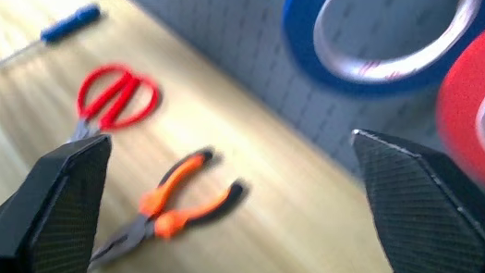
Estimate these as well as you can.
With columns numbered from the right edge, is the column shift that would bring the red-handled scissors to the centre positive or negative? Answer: Negative.
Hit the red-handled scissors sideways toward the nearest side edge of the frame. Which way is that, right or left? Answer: Left.
